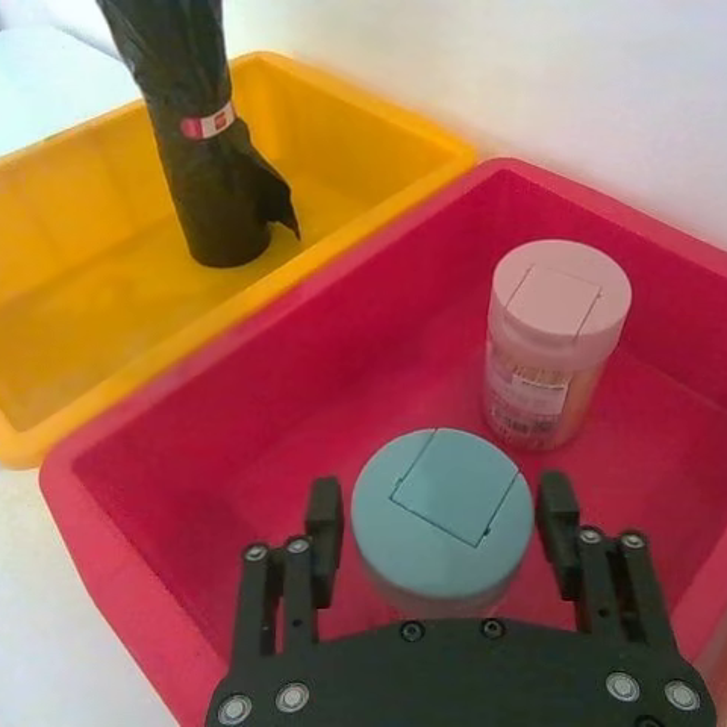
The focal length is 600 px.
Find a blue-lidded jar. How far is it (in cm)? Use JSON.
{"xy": [438, 515], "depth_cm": 15.6}
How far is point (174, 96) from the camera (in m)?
0.254
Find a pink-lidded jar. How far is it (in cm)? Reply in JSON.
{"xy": [553, 341], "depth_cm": 20.2}
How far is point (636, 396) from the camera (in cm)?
27.4
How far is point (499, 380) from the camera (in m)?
0.232
